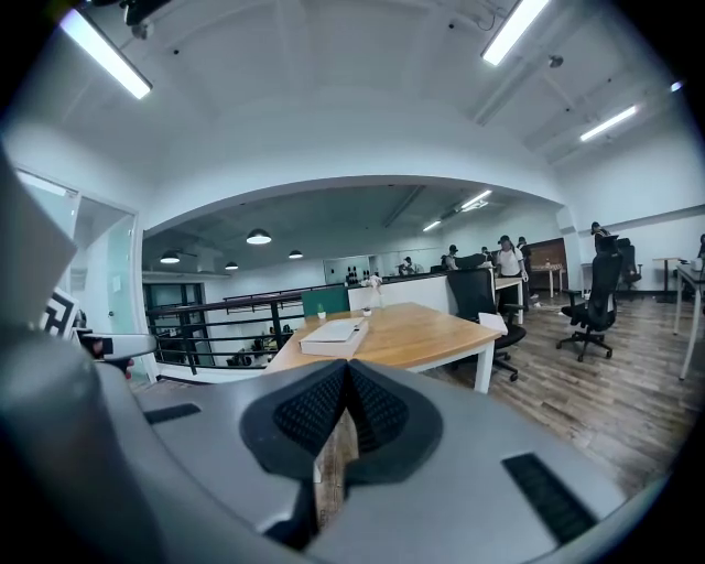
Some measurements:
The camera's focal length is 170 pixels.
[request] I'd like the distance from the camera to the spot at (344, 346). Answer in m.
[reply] It's 0.630 m away.
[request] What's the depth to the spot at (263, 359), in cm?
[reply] I'd say 654.5 cm.
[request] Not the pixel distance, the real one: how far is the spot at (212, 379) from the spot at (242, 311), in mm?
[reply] 5509 mm or so.
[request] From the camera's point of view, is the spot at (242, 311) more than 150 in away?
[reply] Yes.
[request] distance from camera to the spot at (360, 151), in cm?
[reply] I'd estimate 164.3 cm.
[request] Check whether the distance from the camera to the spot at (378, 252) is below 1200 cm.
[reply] Yes.
